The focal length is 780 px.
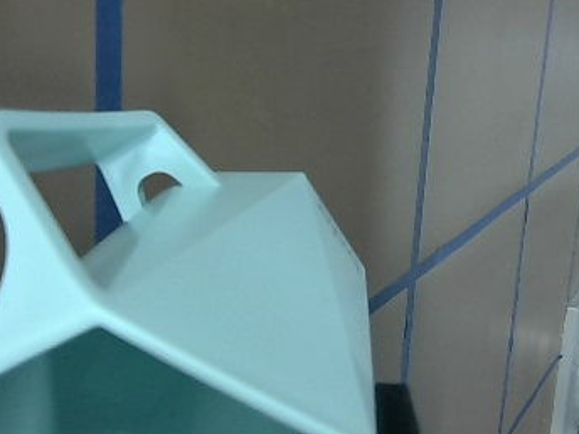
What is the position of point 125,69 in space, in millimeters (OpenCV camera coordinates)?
(-47, -42, 222)

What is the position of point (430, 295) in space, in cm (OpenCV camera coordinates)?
(8.7, 4.8, 48.6)

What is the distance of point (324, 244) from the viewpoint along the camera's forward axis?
177 millimetres

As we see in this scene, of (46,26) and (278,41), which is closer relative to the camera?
(46,26)

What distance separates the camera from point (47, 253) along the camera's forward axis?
0.374ft

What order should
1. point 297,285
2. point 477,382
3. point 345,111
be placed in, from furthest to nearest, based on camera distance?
point 477,382, point 345,111, point 297,285

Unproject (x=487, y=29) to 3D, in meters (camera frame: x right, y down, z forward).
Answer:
(0.125, -0.119, 0.485)

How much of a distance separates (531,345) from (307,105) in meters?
0.535

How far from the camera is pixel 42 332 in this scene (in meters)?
0.112

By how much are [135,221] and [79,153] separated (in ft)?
0.099

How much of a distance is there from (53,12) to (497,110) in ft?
1.302

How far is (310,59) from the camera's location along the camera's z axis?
30.8cm

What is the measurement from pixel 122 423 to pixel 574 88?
658 millimetres

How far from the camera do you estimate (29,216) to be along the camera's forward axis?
0.117 metres

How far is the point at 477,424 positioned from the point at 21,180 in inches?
23.12

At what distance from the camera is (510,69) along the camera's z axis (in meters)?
0.545

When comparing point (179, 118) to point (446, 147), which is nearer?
point (179, 118)

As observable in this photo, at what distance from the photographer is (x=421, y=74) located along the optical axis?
40.9 centimetres

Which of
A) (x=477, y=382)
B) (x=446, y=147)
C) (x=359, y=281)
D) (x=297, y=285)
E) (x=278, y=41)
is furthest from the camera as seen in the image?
(x=477, y=382)

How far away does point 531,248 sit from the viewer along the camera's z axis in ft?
2.279

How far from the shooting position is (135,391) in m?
0.189

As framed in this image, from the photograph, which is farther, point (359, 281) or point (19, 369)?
point (359, 281)

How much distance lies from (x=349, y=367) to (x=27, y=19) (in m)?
0.116
